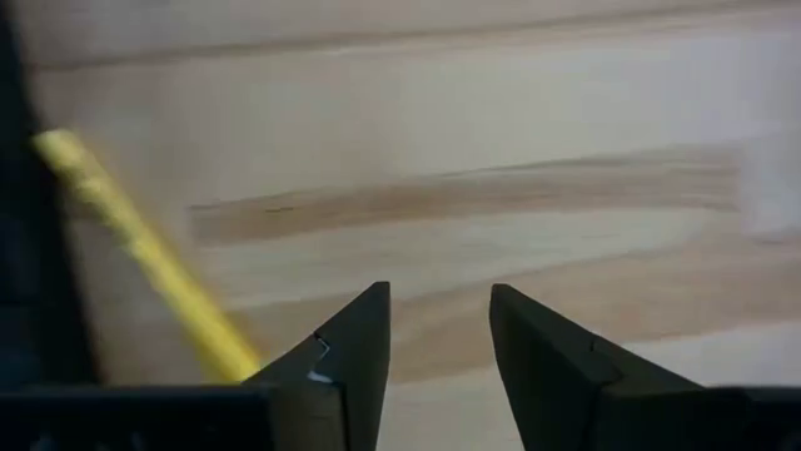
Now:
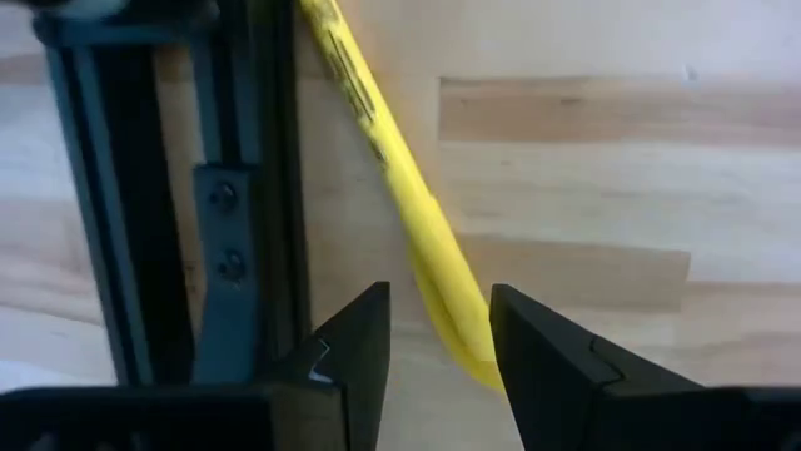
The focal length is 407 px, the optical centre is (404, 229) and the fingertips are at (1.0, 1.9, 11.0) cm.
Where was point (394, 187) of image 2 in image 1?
[163, 287]
